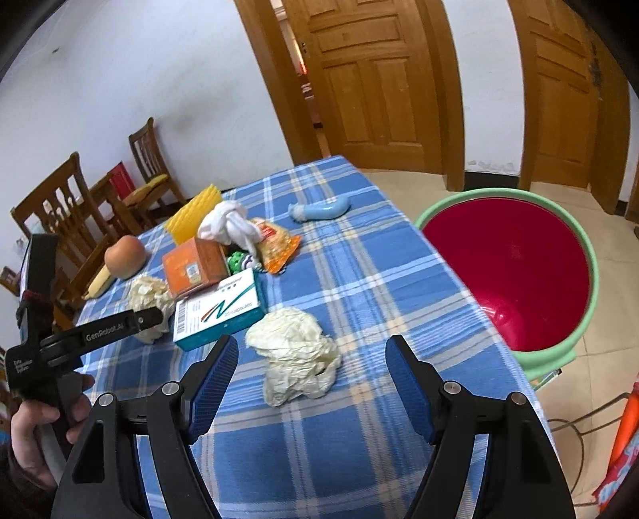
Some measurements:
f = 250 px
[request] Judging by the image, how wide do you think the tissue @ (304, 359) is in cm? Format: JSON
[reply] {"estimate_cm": 4.1}
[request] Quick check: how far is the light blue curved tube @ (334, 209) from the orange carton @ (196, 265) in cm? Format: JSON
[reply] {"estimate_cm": 15.9}
